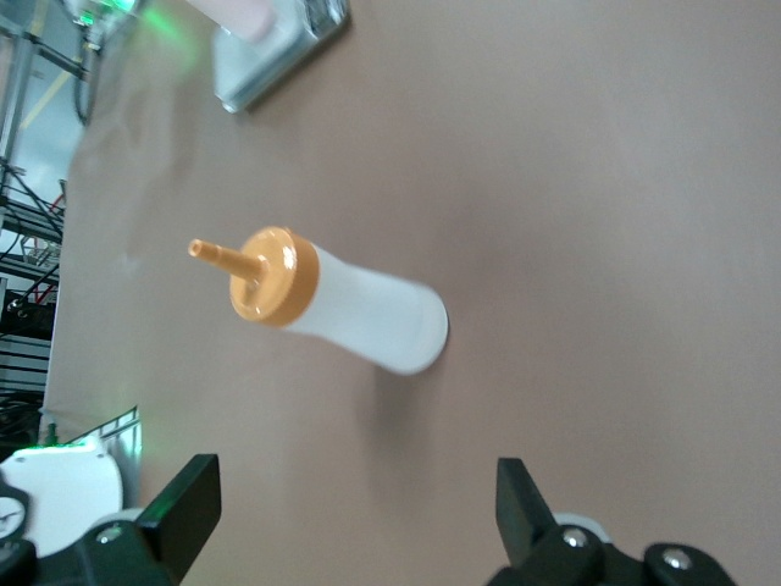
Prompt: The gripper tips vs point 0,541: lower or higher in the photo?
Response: In the photo, the gripper tips appear higher than point 0,541.

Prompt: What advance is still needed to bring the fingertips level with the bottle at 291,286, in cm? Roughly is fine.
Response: Close to 8 cm.

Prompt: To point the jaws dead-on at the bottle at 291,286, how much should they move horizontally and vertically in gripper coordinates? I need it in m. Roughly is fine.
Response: Shift 0.04 m to the left and 0.05 m up.

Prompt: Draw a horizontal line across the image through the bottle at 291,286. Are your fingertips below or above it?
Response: The fingertips appear below the bottle at 291,286 in the image.

